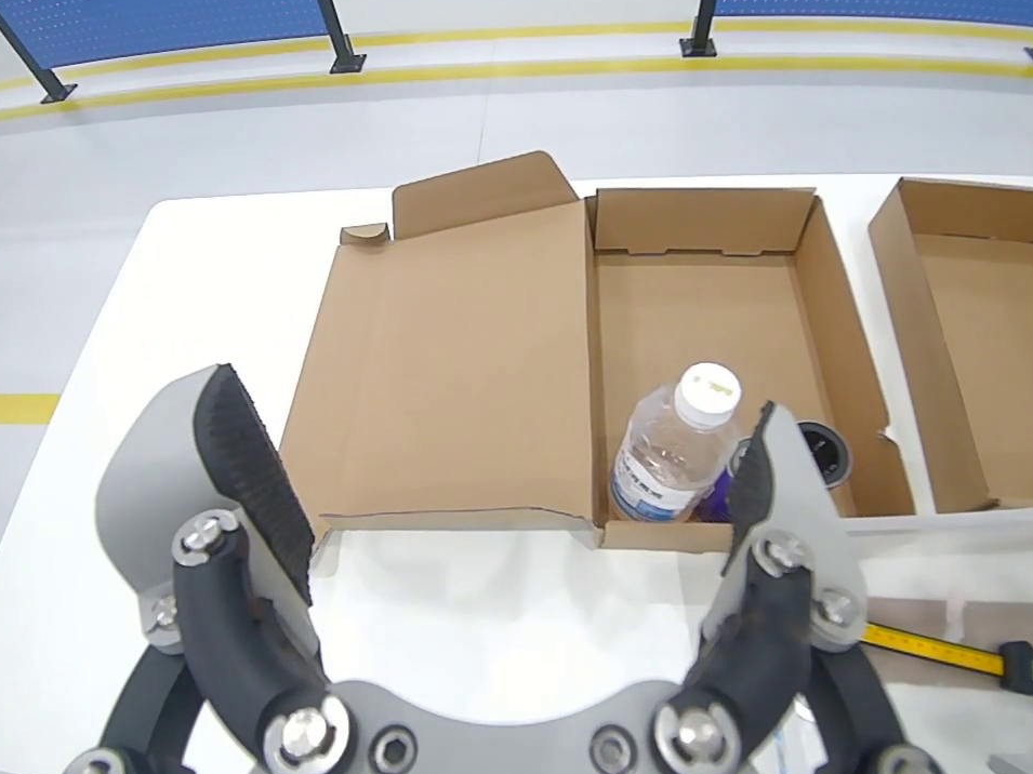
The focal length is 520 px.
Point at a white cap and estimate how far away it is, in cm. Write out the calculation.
Position in the image: (710, 392)
Opposite edges: (693, 426), (720, 364)
Size in the image = √((720 - 693)² + (426 - 364)²) = 68 px
Physical size ≈ 3.4 cm
Depth = focal length · physical size / size in the image = 520 · 3.4 / 68 = 26.0 cm
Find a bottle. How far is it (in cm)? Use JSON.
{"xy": [680, 436], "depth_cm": 28.4}
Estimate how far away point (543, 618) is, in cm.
38.4
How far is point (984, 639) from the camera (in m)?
0.352
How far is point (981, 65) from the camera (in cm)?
193.7
